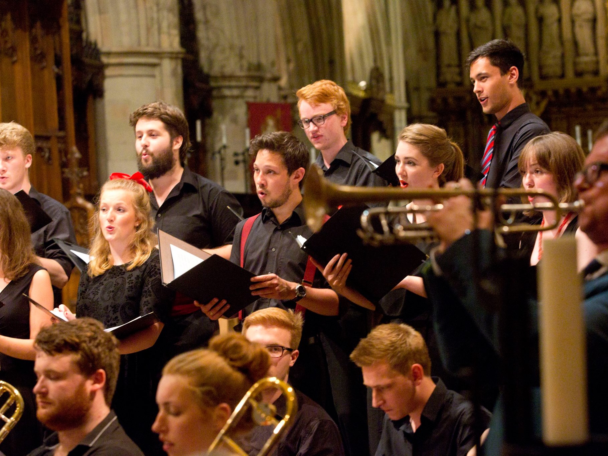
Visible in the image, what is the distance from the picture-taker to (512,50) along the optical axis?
8.02 m

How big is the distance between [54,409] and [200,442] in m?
0.76

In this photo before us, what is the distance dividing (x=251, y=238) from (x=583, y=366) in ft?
16.4

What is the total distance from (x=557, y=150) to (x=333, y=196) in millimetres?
2828

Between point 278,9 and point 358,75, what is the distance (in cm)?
472

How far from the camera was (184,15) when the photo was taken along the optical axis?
21827 millimetres

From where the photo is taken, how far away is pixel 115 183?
761cm

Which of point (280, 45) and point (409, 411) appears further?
point (280, 45)

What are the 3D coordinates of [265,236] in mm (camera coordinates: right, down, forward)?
(-165, 37, 7494)

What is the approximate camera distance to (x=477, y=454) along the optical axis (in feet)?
9.97

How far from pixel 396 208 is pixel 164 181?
15.6 ft

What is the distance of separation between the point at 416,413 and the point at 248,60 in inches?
649

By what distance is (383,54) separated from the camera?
3000 centimetres

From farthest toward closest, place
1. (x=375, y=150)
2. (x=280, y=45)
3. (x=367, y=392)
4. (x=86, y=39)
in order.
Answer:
(x=375, y=150), (x=280, y=45), (x=86, y=39), (x=367, y=392)

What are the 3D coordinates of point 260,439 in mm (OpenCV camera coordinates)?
(-164, 790, 6613)

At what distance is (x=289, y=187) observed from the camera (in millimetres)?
7498

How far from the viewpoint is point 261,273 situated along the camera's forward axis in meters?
7.45

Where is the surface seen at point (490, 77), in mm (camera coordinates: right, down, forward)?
(850, -683, 8043)

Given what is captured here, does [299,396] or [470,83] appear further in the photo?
[470,83]

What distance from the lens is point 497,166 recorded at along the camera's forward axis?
327 cm

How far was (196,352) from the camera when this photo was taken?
4.74 metres

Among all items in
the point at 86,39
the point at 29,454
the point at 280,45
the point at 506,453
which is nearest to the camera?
the point at 506,453

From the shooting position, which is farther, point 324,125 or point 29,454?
point 324,125
